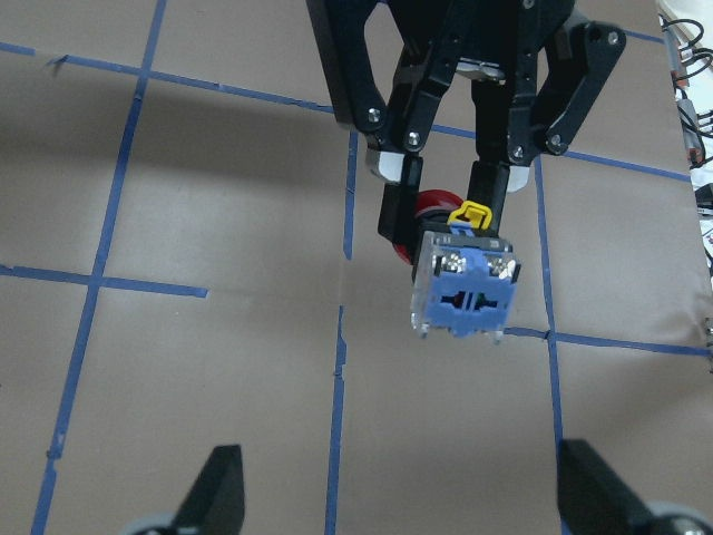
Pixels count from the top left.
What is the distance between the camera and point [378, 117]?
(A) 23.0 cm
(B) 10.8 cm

(A) 23.0 cm

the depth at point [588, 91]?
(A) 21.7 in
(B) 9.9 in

(B) 9.9 in

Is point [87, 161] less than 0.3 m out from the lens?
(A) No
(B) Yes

(A) No

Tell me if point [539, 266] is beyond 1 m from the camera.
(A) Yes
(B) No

(B) No

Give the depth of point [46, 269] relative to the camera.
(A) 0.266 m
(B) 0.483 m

(B) 0.483 m

